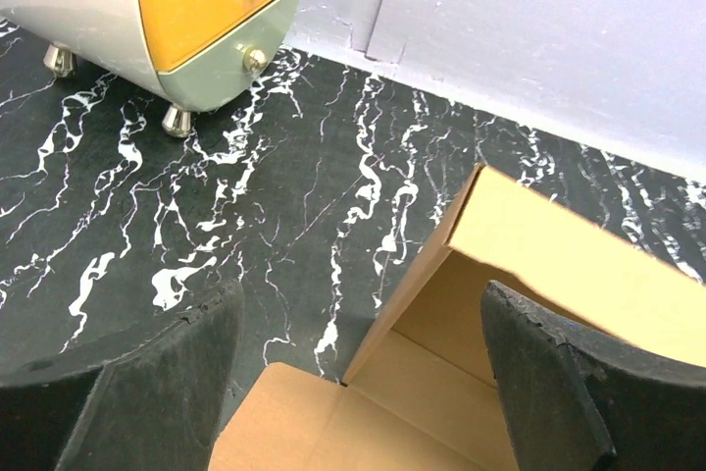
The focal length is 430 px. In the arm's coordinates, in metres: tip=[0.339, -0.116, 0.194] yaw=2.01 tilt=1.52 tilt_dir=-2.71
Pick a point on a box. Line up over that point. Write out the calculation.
Box: pixel (411, 417)
Going straight down, the gripper lands at: (290, 417)
Offset right in the image ≈ 0.087 m
Offset up in the image ≈ 0.007 m
Image right, in the arm's axes = (cos(yaw), sin(yaw)) = (cos(2.01), sin(2.01)) = (-0.425, 0.905)
Image up, in the arm's axes = (-sin(yaw), cos(yaw)) = (-0.905, -0.425)
Move = offset right × image right + offset up × image up = 0.087 × (-0.425, 0.905) + 0.007 × (-0.905, -0.425) = (-0.043, 0.076) m
Target = tip + move = (0.339, -0.116) + (-0.043, 0.076) = (0.296, -0.040) m
Distance to move = √((-0.043)² + 0.076²) = 0.087 m
Lined up already (within 0.02 m)? 0.087 ≥ 0.02, so no
